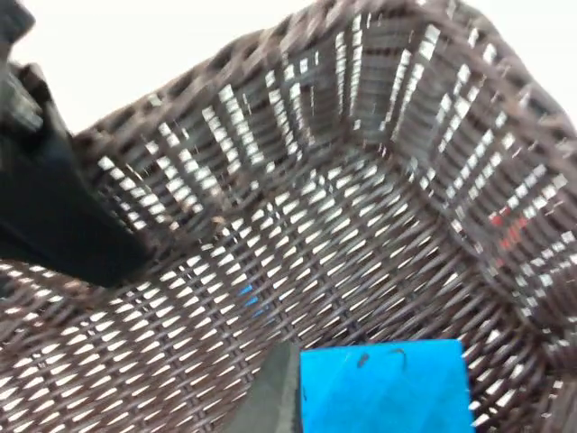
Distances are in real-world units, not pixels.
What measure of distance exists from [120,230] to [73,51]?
35.5cm

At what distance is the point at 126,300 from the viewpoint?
281 mm

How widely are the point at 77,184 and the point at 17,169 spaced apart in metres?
0.021

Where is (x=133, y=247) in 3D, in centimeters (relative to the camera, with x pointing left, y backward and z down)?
(6.1, -21.9, 0.6)

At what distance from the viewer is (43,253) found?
0.630ft

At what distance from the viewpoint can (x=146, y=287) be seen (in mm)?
282

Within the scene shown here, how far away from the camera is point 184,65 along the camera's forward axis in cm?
49.2

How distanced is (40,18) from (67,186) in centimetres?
40.7

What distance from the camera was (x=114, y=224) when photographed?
20.6 centimetres

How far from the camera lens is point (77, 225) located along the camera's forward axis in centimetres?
19.4

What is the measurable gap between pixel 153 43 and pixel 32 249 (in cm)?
36.0

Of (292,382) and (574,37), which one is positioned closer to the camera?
(292,382)

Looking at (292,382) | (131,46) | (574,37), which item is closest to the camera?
(292,382)

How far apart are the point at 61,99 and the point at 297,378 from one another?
444mm

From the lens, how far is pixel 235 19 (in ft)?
1.678

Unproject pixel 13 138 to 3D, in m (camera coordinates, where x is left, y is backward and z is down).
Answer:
(0.086, -0.175, -0.030)

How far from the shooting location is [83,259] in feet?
0.672

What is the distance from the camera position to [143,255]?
0.227 metres

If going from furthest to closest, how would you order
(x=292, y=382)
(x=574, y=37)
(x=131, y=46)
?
(x=131, y=46), (x=574, y=37), (x=292, y=382)

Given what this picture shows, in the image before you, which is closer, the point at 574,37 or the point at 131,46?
the point at 574,37

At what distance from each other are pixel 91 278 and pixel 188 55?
13.11 inches

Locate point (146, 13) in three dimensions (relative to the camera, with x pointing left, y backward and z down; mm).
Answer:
(131, -515, -203)

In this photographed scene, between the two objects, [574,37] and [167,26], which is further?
[167,26]
